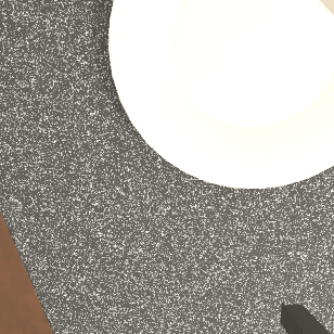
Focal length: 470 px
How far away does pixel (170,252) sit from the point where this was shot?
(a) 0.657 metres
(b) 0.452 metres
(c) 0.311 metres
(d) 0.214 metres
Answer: b
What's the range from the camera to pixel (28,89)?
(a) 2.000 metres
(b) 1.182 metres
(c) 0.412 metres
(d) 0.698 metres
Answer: c
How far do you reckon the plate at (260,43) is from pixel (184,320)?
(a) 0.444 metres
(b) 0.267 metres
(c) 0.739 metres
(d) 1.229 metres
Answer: b
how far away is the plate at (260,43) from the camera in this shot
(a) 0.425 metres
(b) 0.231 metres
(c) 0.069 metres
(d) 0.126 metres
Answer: a
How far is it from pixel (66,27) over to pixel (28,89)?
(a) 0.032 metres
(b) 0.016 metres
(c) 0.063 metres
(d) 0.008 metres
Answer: c
